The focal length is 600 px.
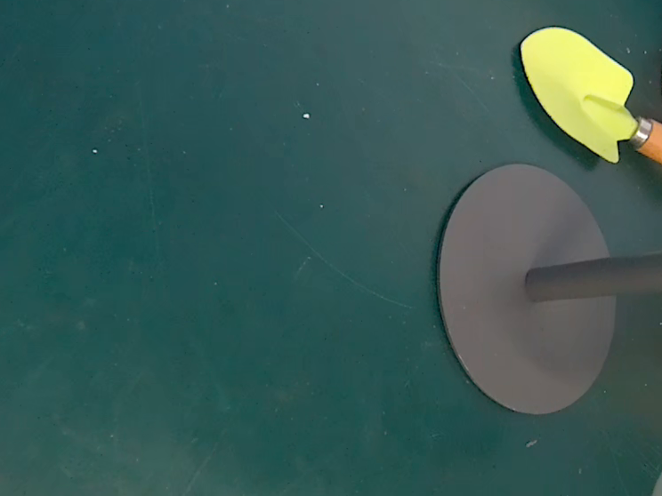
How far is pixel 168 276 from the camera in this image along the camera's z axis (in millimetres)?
264

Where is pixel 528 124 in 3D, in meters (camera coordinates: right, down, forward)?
(0.125, -0.072, 0.358)

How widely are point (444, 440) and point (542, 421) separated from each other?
0.224 feet

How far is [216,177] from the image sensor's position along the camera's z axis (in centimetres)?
27.7

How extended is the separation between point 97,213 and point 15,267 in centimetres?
3.3

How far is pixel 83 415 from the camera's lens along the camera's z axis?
0.809 feet

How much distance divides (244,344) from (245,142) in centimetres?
8.6

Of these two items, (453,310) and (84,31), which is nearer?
(84,31)

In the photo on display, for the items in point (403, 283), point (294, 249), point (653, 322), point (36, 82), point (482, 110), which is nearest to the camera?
point (36, 82)

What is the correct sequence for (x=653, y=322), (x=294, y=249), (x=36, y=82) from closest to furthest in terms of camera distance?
(x=36, y=82), (x=294, y=249), (x=653, y=322)

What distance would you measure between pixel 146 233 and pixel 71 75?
2.64 inches

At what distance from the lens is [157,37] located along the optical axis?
0.274 metres

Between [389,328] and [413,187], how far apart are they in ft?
0.236

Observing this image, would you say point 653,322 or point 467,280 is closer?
point 467,280

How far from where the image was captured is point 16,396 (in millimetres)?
239

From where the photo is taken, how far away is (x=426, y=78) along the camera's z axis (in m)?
0.330

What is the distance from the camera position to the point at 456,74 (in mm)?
340

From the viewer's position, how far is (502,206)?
13.29 inches

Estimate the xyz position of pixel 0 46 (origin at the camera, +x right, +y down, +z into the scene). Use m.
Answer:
(-0.126, -0.074, 0.250)

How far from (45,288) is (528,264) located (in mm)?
242

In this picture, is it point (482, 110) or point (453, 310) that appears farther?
point (482, 110)

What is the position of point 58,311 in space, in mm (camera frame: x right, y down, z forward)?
(-101, 22, 247)

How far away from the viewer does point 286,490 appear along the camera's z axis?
0.273m
